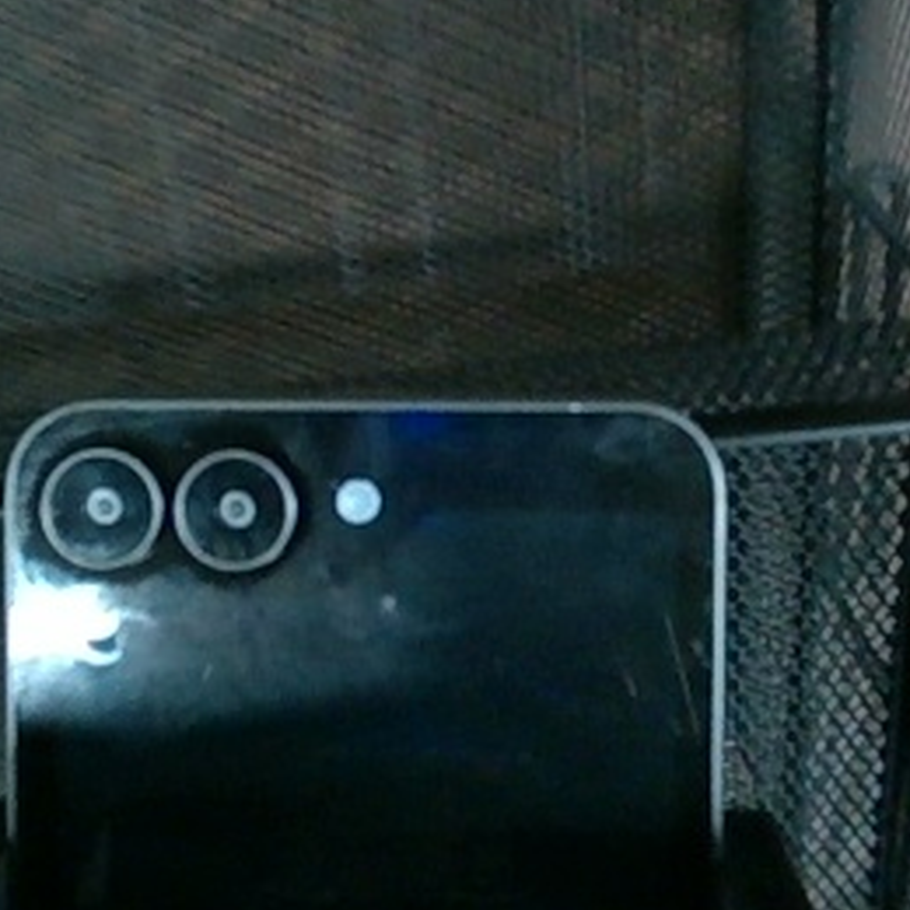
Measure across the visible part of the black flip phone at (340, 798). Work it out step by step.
Actual span: about 7.7 cm
Edges: (12, 798), (722, 798)
Span in pixels = 722 - 12 = 710 px
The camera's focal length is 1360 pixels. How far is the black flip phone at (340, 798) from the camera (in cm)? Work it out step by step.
Depth = focal length * actual span / span in pixels = 1360 * 7.7 / 710 = 14.7 cm
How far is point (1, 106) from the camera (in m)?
0.29
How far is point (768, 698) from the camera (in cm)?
33.0
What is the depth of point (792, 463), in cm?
29.2
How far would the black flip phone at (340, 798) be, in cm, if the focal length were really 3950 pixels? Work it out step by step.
Depth = focal length * actual span / span in pixels = 3950 * 7.7 / 710 = 42.8 cm
